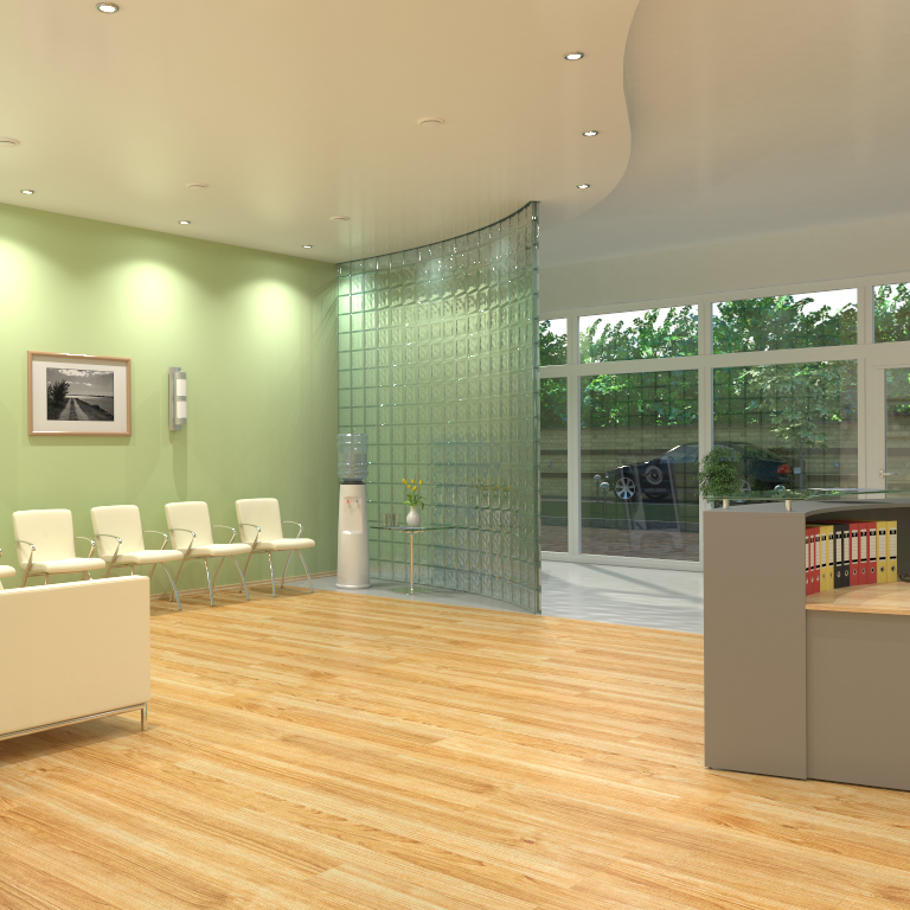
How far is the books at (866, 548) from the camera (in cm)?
497.6
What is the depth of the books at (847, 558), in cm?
490.6
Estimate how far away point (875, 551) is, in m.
4.960
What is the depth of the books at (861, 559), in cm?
494.3
